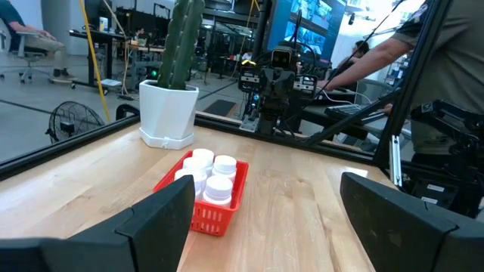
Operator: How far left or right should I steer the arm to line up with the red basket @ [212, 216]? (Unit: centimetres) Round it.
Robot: left: 5 centimeters
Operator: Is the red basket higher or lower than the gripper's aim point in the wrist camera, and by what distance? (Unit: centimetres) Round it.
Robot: down: 15 centimeters
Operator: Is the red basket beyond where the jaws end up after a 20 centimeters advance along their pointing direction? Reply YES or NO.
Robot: NO
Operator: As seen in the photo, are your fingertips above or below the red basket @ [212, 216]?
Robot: above
